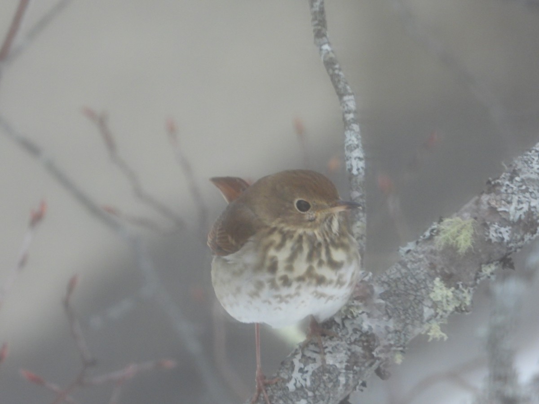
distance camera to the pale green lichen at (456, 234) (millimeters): 448
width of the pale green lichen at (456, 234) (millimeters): 19
